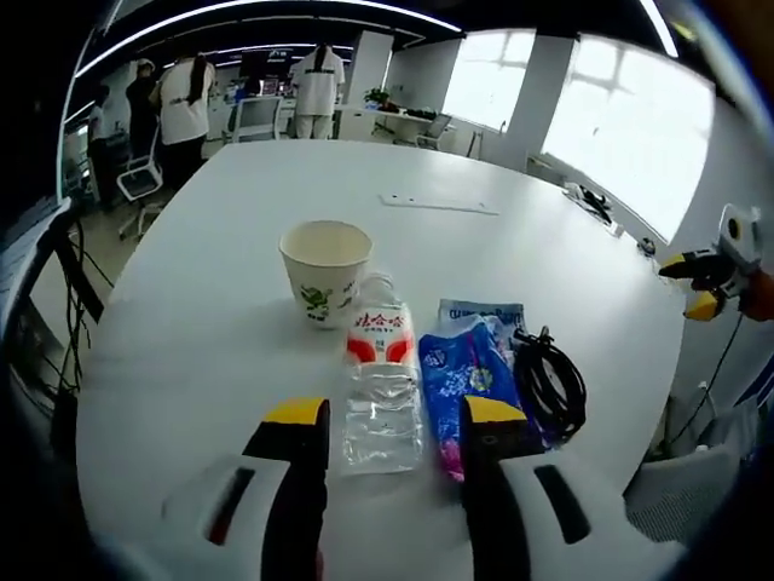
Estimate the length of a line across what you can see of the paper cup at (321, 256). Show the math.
Real span ≈ 8.4 cm
Opposite edges: (304, 313), (333, 221)
Span in the image = √((333 - 304)² + (313 - 221)²) = 96 px
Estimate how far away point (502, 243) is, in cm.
43.9
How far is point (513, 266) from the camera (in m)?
0.385
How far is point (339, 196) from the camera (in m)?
0.441
